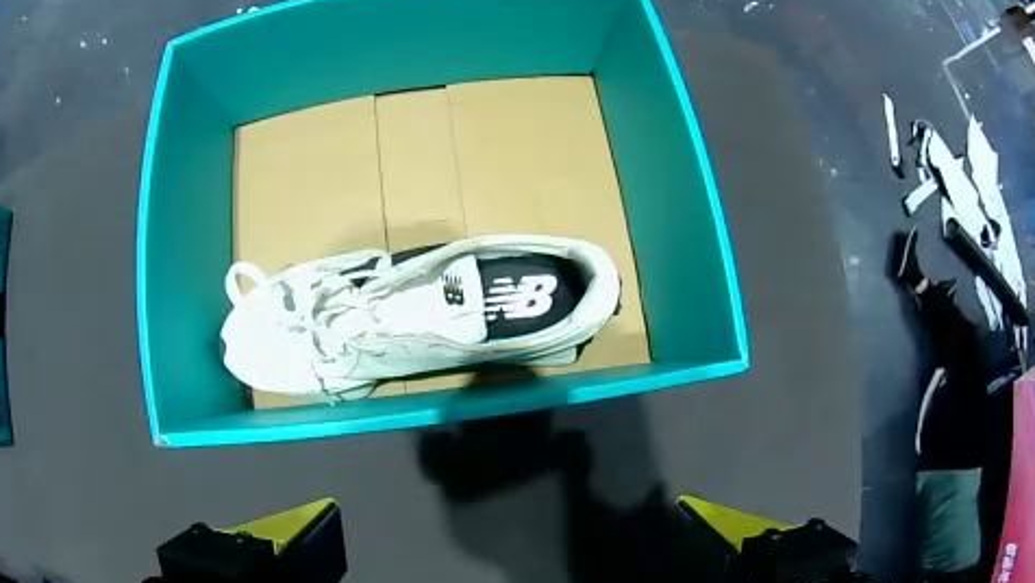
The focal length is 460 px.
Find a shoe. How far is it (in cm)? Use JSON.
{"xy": [340, 325], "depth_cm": 27.7}
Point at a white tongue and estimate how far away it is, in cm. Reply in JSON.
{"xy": [442, 307], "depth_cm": 27.1}
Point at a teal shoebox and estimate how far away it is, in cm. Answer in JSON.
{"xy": [398, 35], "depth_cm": 30.1}
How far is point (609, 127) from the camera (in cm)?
38.5
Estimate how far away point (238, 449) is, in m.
0.350
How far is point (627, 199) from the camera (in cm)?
38.2
